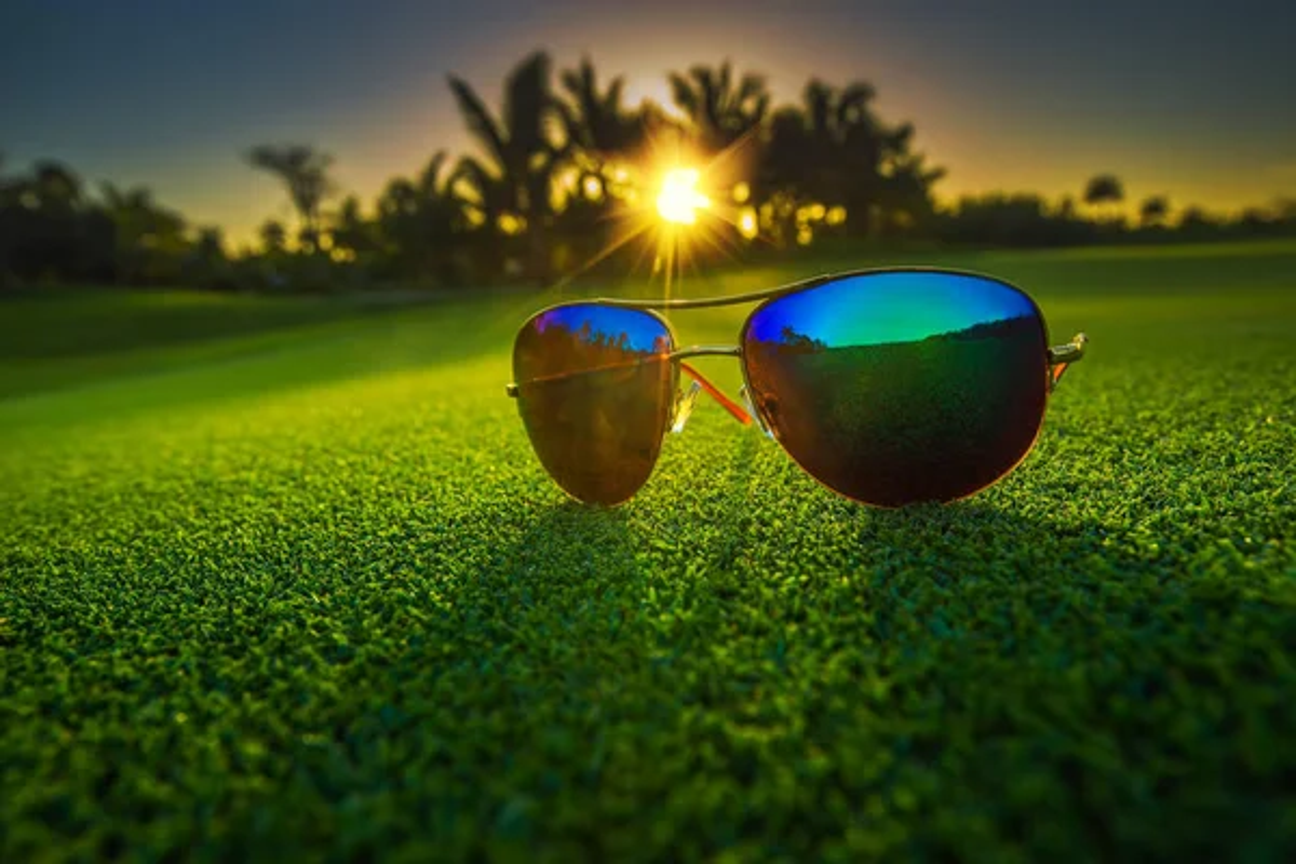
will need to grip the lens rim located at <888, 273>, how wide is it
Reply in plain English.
2.5 inches, roughly.

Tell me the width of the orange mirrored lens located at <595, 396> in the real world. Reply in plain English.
1.9 inches

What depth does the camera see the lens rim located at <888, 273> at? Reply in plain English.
7.4 inches, roughly.

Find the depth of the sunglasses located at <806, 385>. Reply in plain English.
Approximately 7.5 inches.

